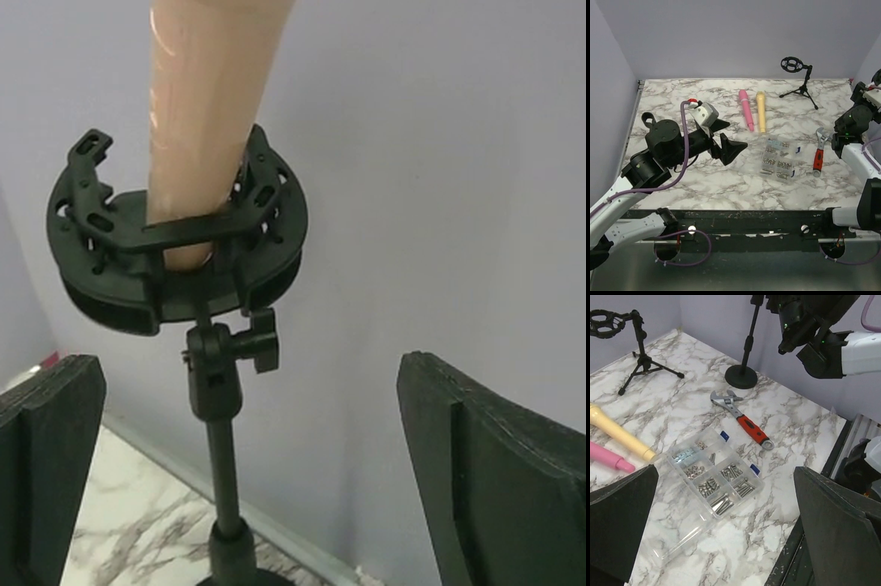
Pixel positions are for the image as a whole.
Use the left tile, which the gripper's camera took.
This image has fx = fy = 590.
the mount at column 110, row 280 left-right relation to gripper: left
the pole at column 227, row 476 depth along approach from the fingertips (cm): 2.6
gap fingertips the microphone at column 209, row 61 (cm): 7.8
